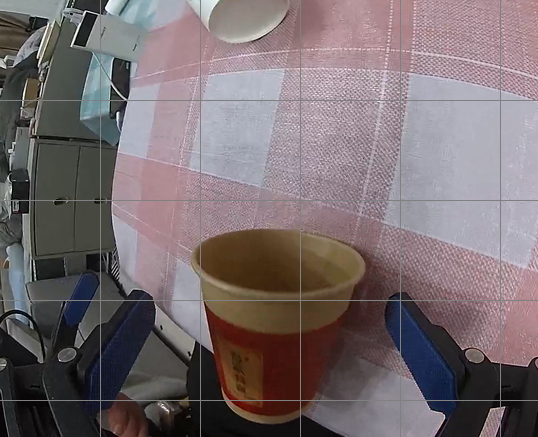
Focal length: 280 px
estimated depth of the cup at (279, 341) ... 0.090 m.
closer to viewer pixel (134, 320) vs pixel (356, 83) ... Pixel (134, 320).
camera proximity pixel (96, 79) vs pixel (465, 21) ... Pixel (465, 21).
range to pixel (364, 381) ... 0.127 m.
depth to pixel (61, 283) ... 1.077 m.
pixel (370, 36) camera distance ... 0.115 m.
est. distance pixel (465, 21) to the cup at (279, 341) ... 0.160 m.
